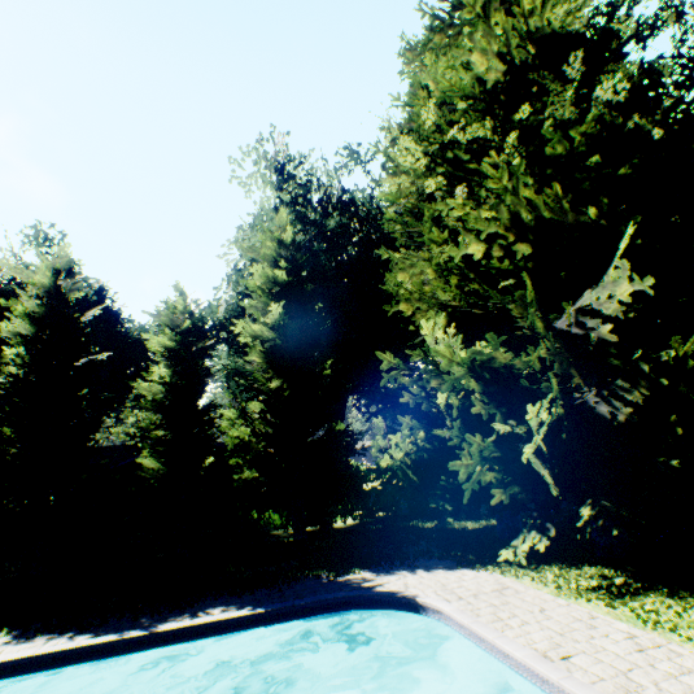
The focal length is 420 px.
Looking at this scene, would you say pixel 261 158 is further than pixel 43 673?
Yes

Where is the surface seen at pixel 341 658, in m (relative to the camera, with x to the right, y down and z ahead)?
(-0.14, 8.22, 10.59)

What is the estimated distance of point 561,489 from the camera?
39.4 ft

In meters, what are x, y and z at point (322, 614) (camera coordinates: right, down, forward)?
(-0.66, 7.15, 10.77)

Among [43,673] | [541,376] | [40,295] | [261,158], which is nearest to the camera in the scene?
[43,673]

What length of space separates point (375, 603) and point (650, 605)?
6290mm

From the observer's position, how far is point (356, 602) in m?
11.0

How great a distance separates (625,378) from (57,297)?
21252 mm

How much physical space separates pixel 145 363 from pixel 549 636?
141 ft

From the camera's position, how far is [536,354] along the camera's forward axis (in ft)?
41.4

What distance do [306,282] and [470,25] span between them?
12.8 meters

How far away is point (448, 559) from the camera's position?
13735 mm

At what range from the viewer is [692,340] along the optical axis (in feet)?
28.8

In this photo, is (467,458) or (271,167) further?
(271,167)

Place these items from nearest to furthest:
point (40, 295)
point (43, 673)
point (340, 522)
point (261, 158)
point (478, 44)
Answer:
point (43, 673)
point (478, 44)
point (40, 295)
point (340, 522)
point (261, 158)

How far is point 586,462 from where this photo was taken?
11717 mm

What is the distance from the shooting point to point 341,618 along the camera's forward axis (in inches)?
427

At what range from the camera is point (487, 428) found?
13820mm

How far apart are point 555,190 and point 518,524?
39.0ft

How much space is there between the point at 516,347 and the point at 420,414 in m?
4.69

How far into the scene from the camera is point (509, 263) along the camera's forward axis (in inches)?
542

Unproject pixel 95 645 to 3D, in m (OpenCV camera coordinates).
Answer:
(-5.78, 6.86, 9.17)

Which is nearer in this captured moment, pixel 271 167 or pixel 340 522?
pixel 340 522
